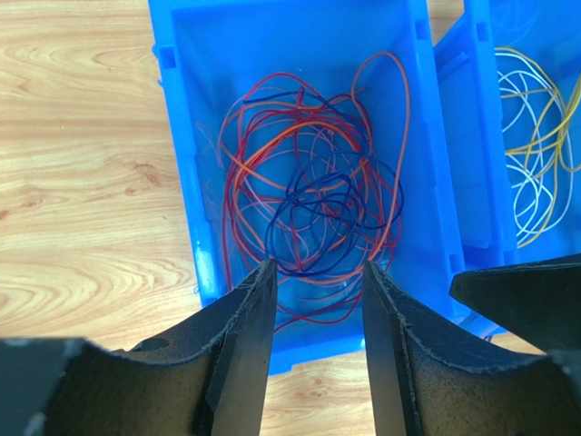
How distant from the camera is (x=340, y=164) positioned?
1.066 ft

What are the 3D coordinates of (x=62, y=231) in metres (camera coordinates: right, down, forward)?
(-0.178, 0.010, 0.321)

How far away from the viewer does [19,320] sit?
0.32 meters

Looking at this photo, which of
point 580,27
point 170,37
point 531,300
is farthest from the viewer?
point 580,27

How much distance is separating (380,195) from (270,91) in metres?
0.12

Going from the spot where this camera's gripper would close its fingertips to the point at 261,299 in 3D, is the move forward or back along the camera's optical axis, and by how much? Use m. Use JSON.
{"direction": "back", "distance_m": 0.041}

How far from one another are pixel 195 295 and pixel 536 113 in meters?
0.33

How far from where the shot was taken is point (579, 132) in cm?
31.0

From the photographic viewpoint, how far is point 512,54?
322 mm

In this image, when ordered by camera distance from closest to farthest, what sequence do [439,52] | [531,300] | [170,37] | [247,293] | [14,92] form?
[247,293] → [531,300] → [170,37] → [439,52] → [14,92]

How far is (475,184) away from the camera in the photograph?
0.24 m

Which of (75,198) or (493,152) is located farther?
(75,198)

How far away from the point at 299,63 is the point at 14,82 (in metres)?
0.22

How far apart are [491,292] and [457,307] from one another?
6.6cm

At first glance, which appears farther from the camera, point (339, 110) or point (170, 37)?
point (339, 110)

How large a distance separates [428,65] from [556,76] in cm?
19.4

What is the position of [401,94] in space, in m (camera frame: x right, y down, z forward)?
(0.072, -0.079, 0.248)

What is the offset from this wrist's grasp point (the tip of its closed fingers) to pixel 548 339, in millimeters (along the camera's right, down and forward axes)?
(94, 30, 1)

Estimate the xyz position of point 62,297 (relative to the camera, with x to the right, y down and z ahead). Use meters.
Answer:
(-0.179, 0.063, 0.322)

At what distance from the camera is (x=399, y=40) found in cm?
23.7

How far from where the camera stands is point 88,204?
321mm

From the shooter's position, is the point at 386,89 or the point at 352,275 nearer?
the point at 386,89

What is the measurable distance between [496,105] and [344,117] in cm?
12.6

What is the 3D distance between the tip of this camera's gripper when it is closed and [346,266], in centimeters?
18.2

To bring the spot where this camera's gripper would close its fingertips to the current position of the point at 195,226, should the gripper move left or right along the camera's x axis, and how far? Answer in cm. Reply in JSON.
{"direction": "left", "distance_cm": 6.1}

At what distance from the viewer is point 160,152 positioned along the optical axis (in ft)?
1.06

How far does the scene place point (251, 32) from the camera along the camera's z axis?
248mm
